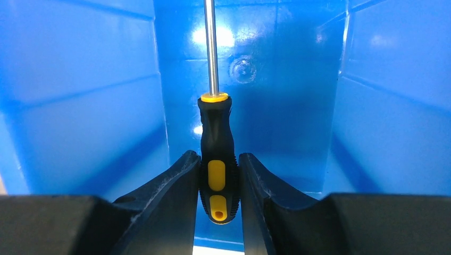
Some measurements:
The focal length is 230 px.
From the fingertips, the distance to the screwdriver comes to 2.7 cm.
